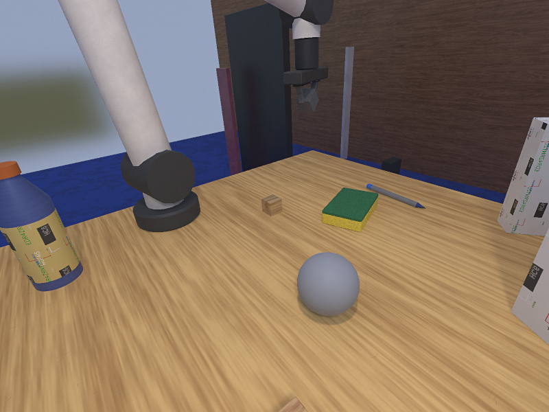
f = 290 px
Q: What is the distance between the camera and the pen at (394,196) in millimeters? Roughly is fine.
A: approx. 564 millimetres
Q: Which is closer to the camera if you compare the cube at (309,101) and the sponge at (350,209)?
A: the sponge
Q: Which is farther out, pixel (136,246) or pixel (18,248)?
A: pixel (136,246)
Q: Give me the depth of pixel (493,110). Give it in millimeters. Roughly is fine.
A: approx. 2290 millimetres
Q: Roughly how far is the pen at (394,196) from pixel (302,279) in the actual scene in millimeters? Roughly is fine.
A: approx. 341 millimetres
